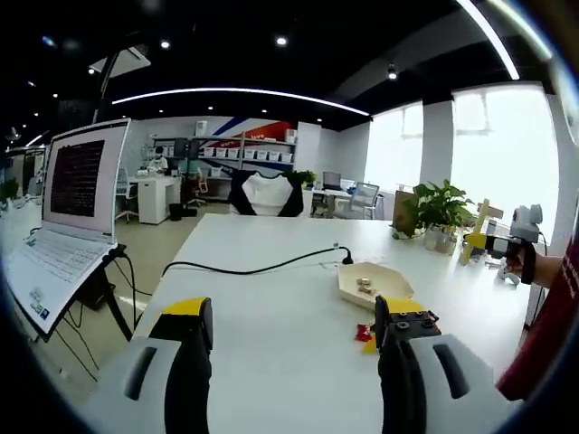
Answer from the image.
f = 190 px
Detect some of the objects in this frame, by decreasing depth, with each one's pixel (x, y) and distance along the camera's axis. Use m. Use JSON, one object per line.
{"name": "white storage bin", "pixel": [274, 155], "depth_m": 4.745}
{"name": "white storage bin", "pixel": [261, 155], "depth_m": 4.683}
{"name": "black computer monitor", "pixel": [194, 145], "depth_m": 3.214}
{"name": "black computer monitor", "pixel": [180, 146], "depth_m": 2.952}
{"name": "white office chair", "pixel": [361, 205], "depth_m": 2.751}
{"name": "black and white chair", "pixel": [251, 193], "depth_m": 1.134}
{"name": "green potted plant", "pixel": [437, 211], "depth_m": 0.761}

